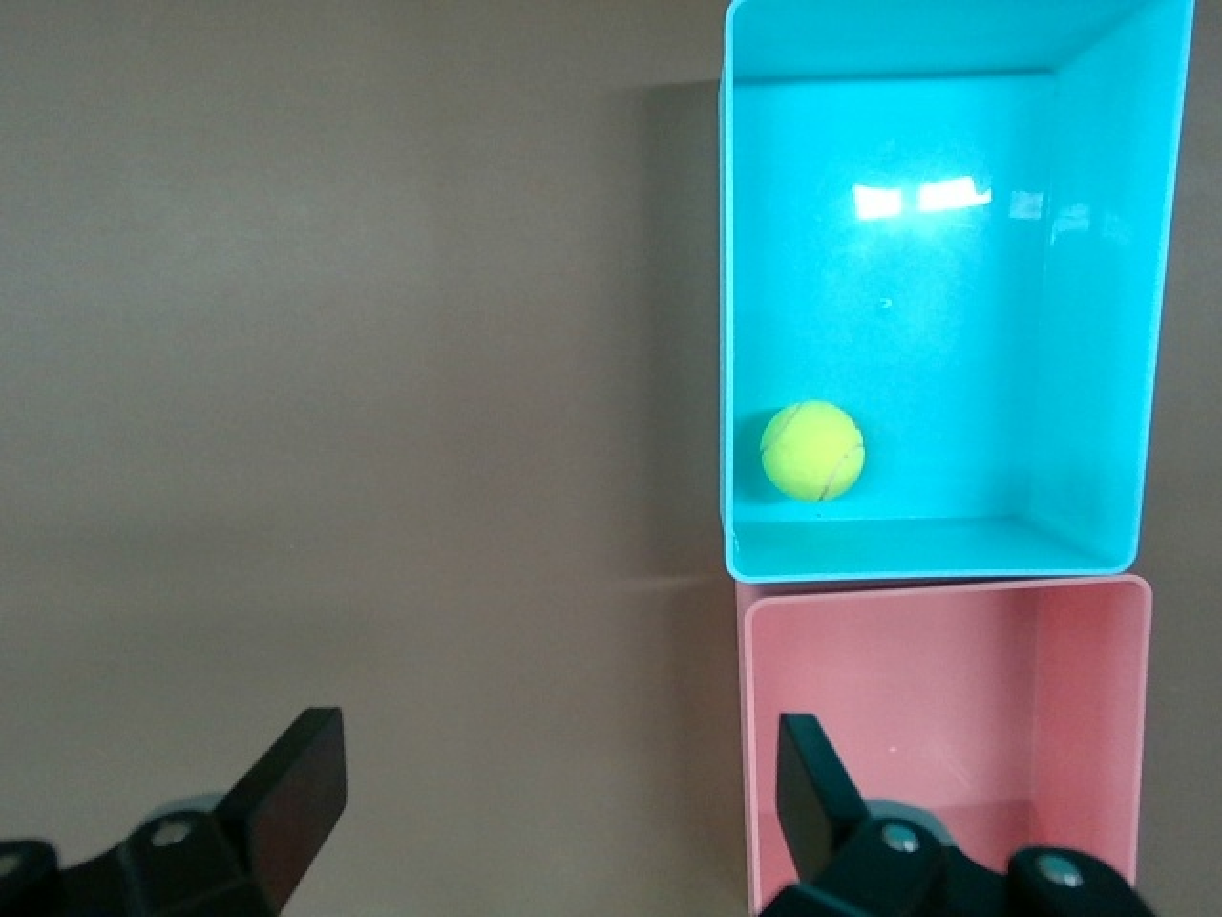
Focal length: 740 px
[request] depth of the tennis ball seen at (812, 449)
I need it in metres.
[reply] Close to 0.461 m.
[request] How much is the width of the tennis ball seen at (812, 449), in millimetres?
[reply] About 64 mm, judging by the image.
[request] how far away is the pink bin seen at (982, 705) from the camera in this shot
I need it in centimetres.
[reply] The pink bin seen at (982, 705) sits about 53.8 cm away.
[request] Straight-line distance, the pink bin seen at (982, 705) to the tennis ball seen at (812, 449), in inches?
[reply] ~9.8 in
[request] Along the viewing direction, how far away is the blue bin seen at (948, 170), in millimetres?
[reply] Roughly 485 mm.
